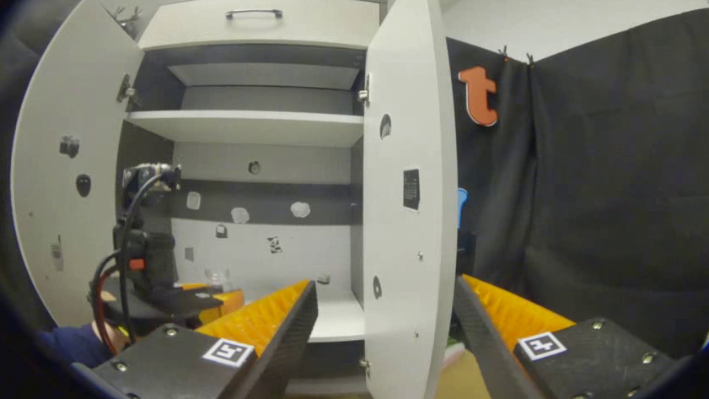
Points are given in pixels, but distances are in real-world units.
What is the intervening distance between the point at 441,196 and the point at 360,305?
52.1 cm

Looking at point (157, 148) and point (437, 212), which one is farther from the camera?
point (157, 148)

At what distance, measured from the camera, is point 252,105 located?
645 millimetres

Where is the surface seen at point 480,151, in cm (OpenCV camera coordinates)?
(47.0, -19.6, 91.1)

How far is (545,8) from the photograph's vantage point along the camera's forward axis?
85.2cm

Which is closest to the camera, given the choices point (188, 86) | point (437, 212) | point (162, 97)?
point (437, 212)

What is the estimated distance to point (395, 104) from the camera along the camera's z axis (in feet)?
0.971

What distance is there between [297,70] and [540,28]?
140.1 cm

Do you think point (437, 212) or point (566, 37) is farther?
point (566, 37)

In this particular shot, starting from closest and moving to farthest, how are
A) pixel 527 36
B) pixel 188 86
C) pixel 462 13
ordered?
pixel 188 86, pixel 527 36, pixel 462 13

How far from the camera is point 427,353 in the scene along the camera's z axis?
21.7cm

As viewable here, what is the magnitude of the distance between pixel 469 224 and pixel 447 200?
0.813 metres

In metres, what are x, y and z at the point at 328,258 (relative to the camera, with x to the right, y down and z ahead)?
(-0.072, 0.182, 0.718)

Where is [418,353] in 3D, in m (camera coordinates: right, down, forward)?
(0.061, 0.186, 0.238)

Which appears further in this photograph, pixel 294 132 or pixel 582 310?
pixel 582 310

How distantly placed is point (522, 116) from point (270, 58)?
3.256 ft

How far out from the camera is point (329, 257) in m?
0.719

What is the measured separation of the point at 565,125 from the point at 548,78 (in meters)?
0.271

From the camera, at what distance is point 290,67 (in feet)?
1.666

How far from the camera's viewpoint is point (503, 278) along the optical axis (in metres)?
0.974

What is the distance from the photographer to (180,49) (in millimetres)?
364

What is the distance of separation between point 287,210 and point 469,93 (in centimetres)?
79.7

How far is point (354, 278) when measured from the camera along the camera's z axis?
677 millimetres
